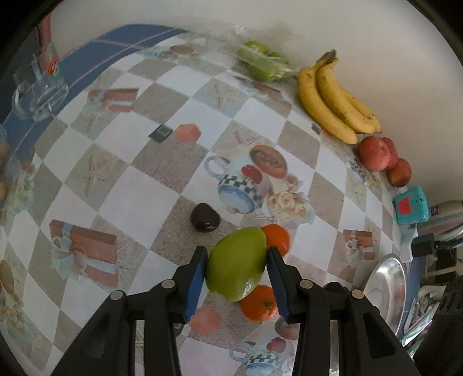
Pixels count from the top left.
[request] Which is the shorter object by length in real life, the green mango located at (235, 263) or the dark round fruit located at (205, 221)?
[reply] dark round fruit
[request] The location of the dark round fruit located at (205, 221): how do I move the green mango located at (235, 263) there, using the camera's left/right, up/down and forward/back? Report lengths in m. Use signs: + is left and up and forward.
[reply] [0.027, 0.022, 0.047]
